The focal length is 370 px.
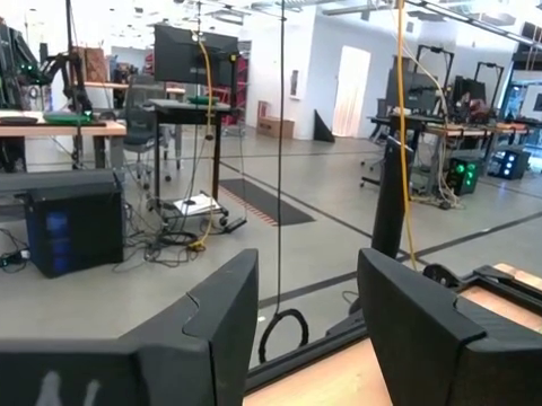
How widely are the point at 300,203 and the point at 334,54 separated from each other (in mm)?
3613

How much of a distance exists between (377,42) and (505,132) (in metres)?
2.541

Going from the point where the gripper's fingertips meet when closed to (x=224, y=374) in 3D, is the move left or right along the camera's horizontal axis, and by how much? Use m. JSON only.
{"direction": "left", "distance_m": 0.020}

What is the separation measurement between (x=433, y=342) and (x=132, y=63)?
546.1cm

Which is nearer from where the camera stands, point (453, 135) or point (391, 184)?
point (391, 184)

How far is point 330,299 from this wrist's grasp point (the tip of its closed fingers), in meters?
2.186

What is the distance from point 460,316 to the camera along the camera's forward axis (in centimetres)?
6.4

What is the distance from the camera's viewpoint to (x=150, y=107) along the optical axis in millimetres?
2801

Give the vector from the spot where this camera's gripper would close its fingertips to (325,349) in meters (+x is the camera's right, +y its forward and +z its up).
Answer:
(0.066, 0.400, -0.185)

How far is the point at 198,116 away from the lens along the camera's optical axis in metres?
2.733

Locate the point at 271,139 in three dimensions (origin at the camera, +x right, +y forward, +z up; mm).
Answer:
(12, 6751, 1170)

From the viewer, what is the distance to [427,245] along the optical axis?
3045 millimetres

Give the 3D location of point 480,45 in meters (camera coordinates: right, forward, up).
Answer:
(3.169, 5.470, 2.382)

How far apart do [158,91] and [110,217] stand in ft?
6.939

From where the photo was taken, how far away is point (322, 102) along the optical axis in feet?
21.389

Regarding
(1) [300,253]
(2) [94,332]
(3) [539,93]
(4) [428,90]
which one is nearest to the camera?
(2) [94,332]

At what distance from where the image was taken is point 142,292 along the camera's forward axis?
2.092 metres

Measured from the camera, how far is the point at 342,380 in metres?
0.468

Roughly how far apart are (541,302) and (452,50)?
5.946 m

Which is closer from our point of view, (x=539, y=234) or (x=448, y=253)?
(x=448, y=253)

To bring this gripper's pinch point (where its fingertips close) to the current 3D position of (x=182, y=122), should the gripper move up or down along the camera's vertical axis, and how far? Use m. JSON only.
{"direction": "up", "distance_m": 0.624}

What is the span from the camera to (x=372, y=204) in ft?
13.146

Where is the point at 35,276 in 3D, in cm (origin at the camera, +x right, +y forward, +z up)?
(-137.7, 213.2, -43.3)

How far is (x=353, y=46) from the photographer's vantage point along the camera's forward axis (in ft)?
20.379

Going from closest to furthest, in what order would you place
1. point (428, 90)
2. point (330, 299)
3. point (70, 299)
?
point (70, 299) < point (330, 299) < point (428, 90)

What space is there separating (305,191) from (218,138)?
1507 mm

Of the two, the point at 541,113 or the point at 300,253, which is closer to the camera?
the point at 300,253
